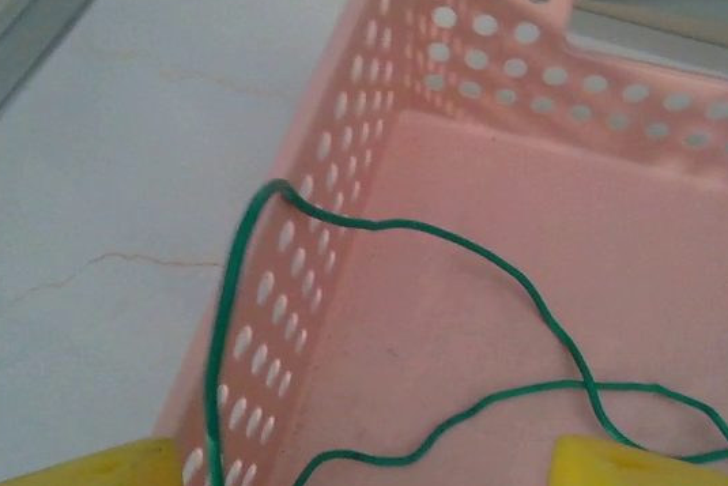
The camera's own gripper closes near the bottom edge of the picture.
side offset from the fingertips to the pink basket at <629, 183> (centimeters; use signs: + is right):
10.9
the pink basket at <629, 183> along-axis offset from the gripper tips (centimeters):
14.1
